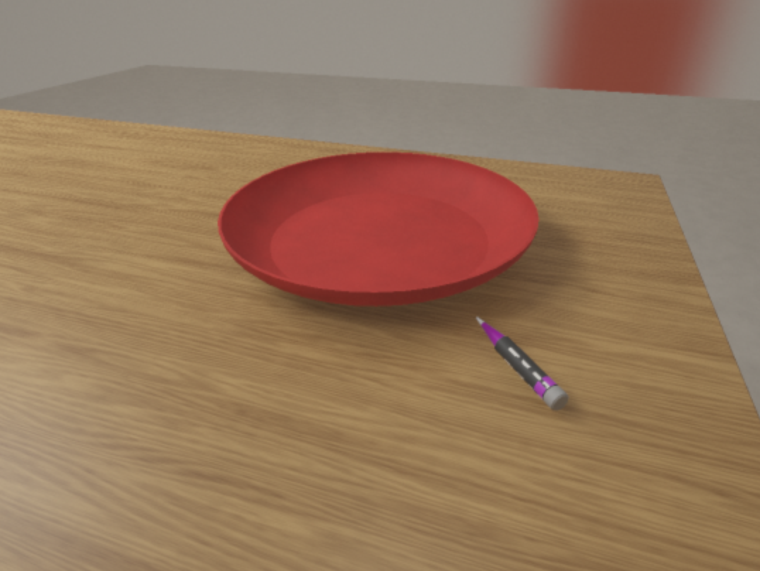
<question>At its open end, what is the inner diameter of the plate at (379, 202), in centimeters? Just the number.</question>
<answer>27.5</answer>
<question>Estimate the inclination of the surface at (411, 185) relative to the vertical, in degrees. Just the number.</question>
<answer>61</answer>
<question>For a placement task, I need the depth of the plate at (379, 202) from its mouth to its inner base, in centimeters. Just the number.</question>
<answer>3.4</answer>
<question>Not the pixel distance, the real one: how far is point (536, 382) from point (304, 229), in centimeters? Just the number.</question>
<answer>26.6</answer>
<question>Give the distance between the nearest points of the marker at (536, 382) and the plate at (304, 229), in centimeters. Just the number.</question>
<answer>2.0</answer>
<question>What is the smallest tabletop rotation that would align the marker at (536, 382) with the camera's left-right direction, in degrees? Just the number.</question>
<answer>66</answer>
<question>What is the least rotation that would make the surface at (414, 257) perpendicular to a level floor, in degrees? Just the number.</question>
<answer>90</answer>
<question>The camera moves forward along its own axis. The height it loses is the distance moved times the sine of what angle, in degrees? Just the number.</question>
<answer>34</answer>
